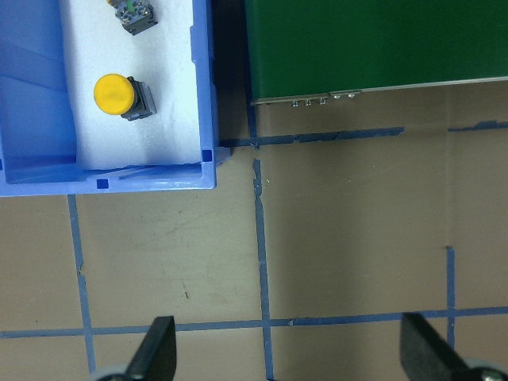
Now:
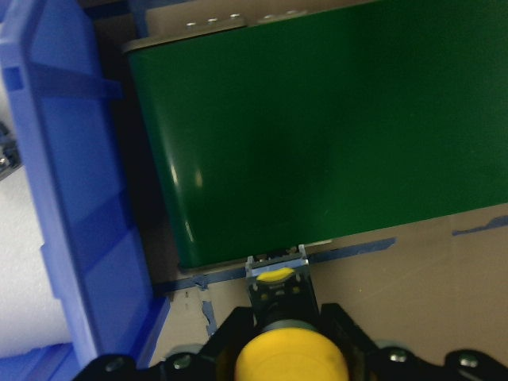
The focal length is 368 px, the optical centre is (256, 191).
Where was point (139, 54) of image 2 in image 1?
out of view
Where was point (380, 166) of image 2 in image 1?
[399, 40]
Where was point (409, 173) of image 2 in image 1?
[418, 48]
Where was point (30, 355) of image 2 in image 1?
[127, 168]
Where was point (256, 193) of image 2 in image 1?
[314, 48]
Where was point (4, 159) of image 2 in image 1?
[148, 11]
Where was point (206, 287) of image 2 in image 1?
[258, 147]
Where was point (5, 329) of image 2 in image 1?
[113, 147]
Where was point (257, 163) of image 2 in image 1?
[317, 28]
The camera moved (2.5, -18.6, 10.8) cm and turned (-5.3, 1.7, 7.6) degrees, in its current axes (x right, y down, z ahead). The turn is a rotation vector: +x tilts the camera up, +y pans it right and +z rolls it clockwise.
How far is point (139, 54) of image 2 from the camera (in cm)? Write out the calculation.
Same point in image 1: out of view, so can't triangulate
Estimated depth ≈ 23.2 cm
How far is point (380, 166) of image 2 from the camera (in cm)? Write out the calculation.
Same point in image 1: (399, 40)
Lens distortion: small
With the camera's turn undone = (399, 40) rotated by (5.3, -1.7, -7.6) degrees = (369, -17)
Shift in y = -17 − 166 = -183 px
Pixels from centre = -17 − 191 = -208 px
Depth = (focal length × move down − pixels from centre × move ahead) ÷ shift = (368 × (-18.6) − (-208) × 10.8) ÷ (-183) = (-6844.8 − (-2246.4)) ÷ (-183) = -4598.4 ÷ (-183) = 25.1 cm
